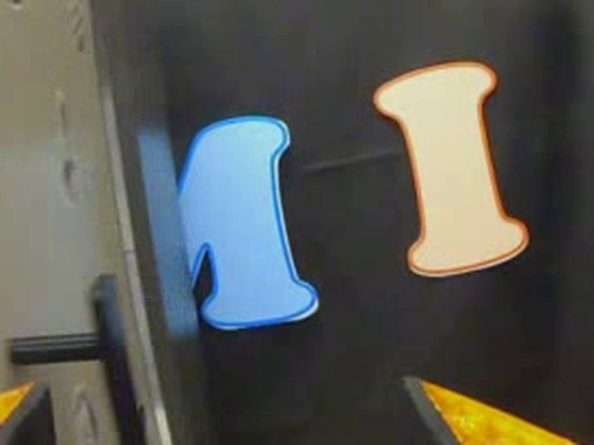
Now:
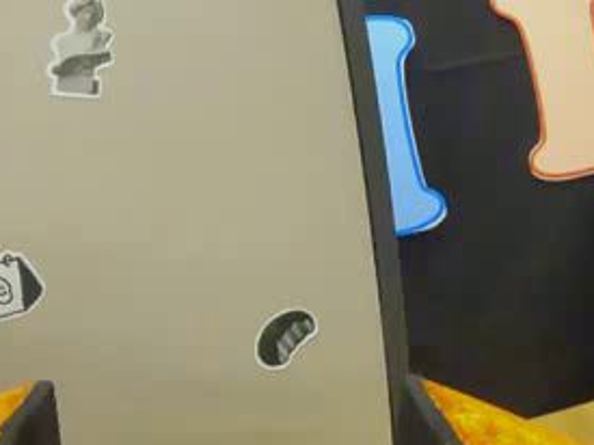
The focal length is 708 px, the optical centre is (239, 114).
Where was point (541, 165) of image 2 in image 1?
[419, 261]
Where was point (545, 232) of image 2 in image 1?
[425, 324]
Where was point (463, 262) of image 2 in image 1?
[338, 351]
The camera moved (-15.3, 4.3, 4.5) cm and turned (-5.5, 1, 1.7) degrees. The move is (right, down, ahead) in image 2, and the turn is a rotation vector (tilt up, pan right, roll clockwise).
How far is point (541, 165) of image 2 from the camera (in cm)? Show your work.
Same point in image 1: (419, 261)
Lens distortion: too large to triangulate
Depth by eye ≈ 78.9 cm
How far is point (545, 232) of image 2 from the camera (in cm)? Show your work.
Same point in image 1: (425, 324)
Lens distortion: too large to triangulate
Depth by eye ≈ 79.2 cm
